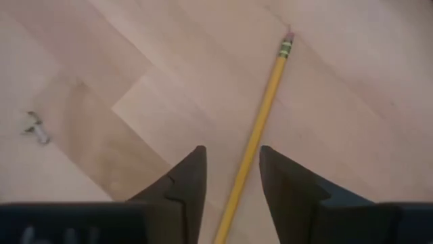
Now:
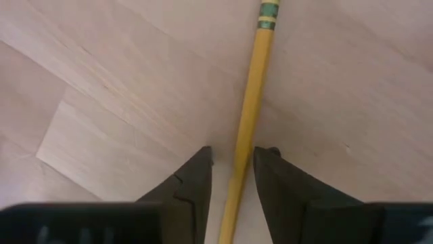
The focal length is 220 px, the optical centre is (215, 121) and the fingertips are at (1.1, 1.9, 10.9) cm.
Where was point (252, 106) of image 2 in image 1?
[266, 108]
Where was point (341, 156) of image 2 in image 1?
[316, 141]
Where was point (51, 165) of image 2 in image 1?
[120, 117]
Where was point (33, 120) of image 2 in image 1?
[118, 83]
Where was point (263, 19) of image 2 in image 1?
[282, 52]
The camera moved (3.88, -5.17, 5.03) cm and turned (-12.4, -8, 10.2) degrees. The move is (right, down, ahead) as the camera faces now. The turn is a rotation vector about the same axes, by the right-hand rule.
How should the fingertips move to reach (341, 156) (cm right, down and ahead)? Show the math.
Match in image 1: (316, 141)
Lens distortion: small
Corrected for the turn = (316, 141) rotated by (12.4, 8, -10.2) degrees = (355, 70)
Parallax in y = 70 − 156 = -86 px
Pixels from centre = 70 − 121 = -51 px
Depth = (focal length × move down − pixels from centre × move ahead) / parallax = (220 × (-5.17) − (-51) × 5.03) / (-86) = (-1137.4 − (-256.53)) / (-86) = -880.87 / (-86) = 10.2 cm
Right of the camera = (x − centre x) × depth / focal length = (341 − 215) × 10.2 / 220 = 5.8 cm
Down from the camera = (y − centre y) × depth / focal length = (156 − 121) × 10.2 / 220 = 1.6 cm
From the fingertips = (right, down, depth) − fingertips = (5.8, 1.6, 10.2) − (1.1, 1.9, 10.9) = (4.7, -0.3, -0.7) cm
Between the fingers? maybe
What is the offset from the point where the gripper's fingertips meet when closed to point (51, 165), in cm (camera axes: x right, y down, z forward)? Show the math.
Match in image 1: (120, 117)
Lens distortion: small
Corrected for the turn = (120, 117) rotated by (12.4, 8, -10.2) degrees = (150, 84)
Parallax in x = 150 − 51 = 99 px
Pixels from centre = 150 − 215 = -65 px
Depth = (focal length × move right − pixels from centre × move ahead) / parallax = (220 × 3.88 − (-65) × 5.03) / 99 = (853.6 − (-326.95)) / 99 = 1180.55 / 99 = 11.9 cm
Right of the camera = (x − centre x) × depth / focal length = (51 − 215) × 11.9 / 220 = -8.9 cm
Down from the camera = (y − centre y) × depth / focal length = (165 − 121) × 11.9 / 220 = 2.4 cm
From the fingertips = (right, down, depth) − fingertips = (-8.9, 2.4, 11.9) − (1.1, 1.9, 10.9) = (-10.0, 0.5, 1.0) cm
Between the fingers? no
